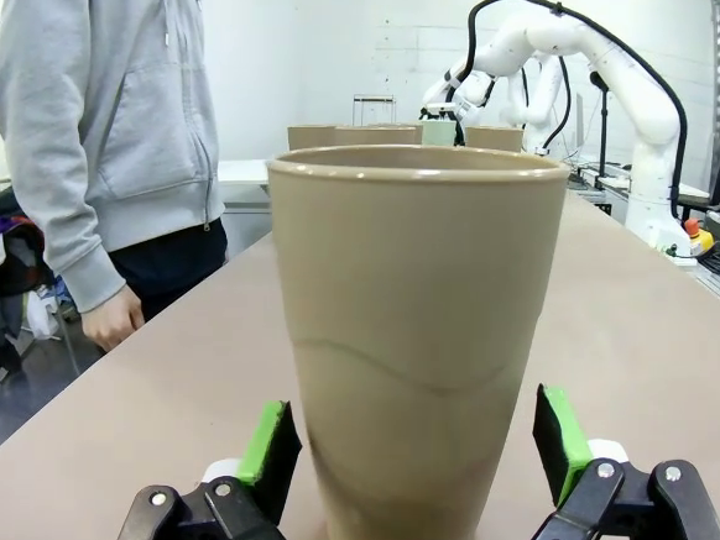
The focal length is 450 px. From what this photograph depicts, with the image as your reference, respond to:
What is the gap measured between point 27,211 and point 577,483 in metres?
0.65

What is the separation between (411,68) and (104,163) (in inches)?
132.28

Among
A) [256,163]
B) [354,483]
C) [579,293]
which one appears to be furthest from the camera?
[256,163]

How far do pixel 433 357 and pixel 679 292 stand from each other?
480 millimetres

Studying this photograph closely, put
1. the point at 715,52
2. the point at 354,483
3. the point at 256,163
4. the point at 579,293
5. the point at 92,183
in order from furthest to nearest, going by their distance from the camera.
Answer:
the point at 715,52 → the point at 256,163 → the point at 92,183 → the point at 579,293 → the point at 354,483

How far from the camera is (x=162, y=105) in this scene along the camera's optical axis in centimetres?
60.4

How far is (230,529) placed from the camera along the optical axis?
75 millimetres

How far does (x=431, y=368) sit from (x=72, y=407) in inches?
10.79

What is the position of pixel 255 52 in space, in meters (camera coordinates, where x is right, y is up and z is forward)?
(-0.687, 1.413, 2.636)

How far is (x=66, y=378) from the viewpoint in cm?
177.6

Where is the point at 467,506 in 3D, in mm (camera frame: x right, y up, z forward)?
(35, -78, 131)

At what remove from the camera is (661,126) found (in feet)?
2.56

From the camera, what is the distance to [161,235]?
63.4 cm

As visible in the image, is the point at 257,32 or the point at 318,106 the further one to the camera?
the point at 318,106

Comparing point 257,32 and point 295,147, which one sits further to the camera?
point 257,32

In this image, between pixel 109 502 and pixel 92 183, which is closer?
pixel 109 502

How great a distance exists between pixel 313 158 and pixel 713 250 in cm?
127.5

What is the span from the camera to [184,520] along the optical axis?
0.269ft

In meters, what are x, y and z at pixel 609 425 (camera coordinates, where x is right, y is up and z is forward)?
(0.155, -0.097, 0.238)

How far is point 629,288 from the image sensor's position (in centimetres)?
44.2

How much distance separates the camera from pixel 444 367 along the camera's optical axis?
101mm

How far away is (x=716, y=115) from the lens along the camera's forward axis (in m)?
3.19

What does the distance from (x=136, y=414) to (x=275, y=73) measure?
3.18m
